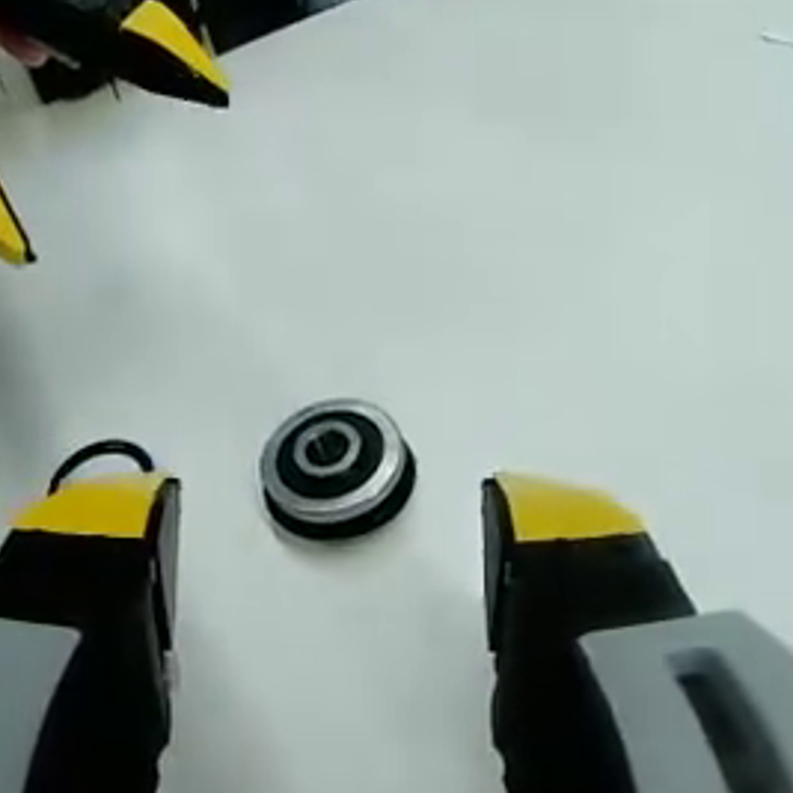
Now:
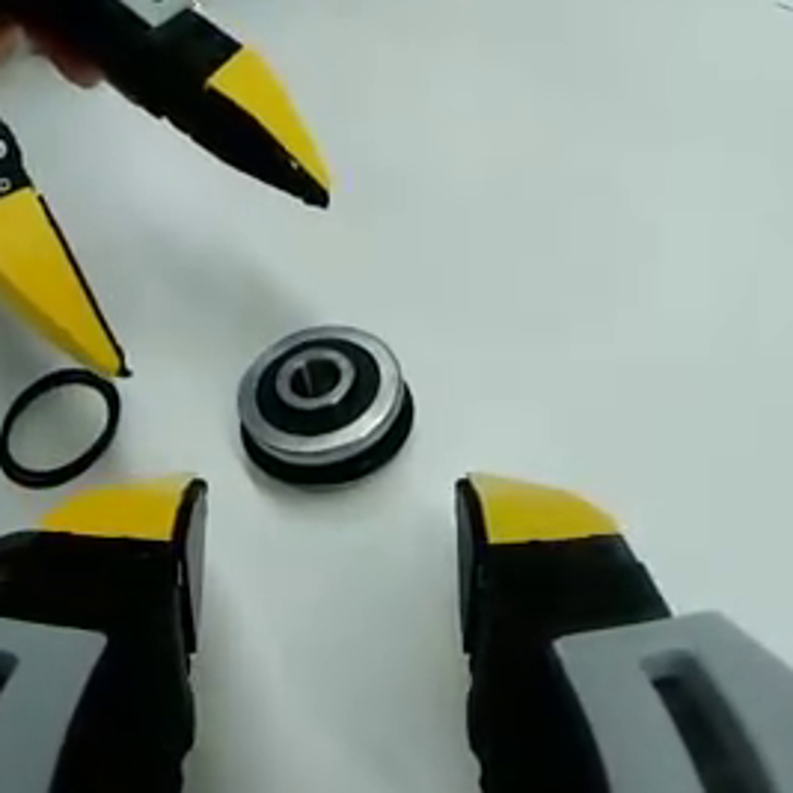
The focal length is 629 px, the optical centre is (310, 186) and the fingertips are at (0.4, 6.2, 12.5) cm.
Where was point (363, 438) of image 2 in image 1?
[371, 497]
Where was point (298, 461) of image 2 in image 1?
[314, 520]
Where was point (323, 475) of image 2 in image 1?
[337, 531]
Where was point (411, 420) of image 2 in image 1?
[413, 477]
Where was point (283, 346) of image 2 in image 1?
[298, 418]
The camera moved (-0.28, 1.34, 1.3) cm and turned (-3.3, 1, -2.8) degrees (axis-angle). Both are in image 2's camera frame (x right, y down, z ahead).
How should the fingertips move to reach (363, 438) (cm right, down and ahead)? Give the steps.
In image 1: (371, 497)
Lens distortion: too large to triangulate
Depth ≈ 13.5 cm
Right of the camera ≈ 1.2 cm
Down from the camera ≈ 5.7 cm
Offset = (right, down, depth) - fingertips = (1.2, 5.7, 13.5) - (0.4, 6.2, 12.5) = (0.8, -0.5, 1.0) cm
Would the fingertips close on that exact spot? maybe
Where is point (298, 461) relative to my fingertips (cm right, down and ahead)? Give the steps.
In image 1: (314, 520)
Lens distortion: too large to triangulate
Depth ≈ 13.6 cm
Right of the camera ≈ -0.3 cm
Down from the camera ≈ 6.4 cm
Offset = (right, down, depth) - fingertips = (-0.3, 6.4, 13.6) - (0.4, 6.2, 12.5) = (-0.7, 0.2, 1.1) cm
Would the fingertips close on that exact spot? maybe
